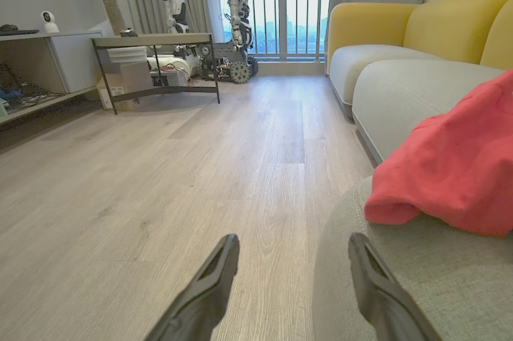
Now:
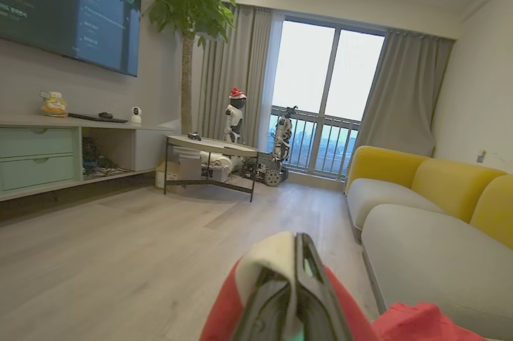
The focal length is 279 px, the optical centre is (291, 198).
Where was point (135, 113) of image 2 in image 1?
[47, 19]
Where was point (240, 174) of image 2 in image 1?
[201, 77]
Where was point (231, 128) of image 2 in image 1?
[175, 19]
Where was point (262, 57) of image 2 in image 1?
out of view
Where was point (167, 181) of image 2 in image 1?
[113, 97]
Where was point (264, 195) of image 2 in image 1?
[233, 94]
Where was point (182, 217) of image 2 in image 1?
[142, 133]
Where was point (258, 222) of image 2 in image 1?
[232, 121]
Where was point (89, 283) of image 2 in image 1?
[39, 224]
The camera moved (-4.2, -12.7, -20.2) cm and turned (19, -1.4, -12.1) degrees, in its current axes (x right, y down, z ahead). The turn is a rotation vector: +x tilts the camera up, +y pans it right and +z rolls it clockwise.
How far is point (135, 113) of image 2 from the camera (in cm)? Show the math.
Match in image 1: (47, 19)
Lens distortion: too large to triangulate
Depth ≈ 239.4 cm
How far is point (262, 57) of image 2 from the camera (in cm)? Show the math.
Match in image 1: out of view, so can't triangulate
Depth ≈ 361.0 cm
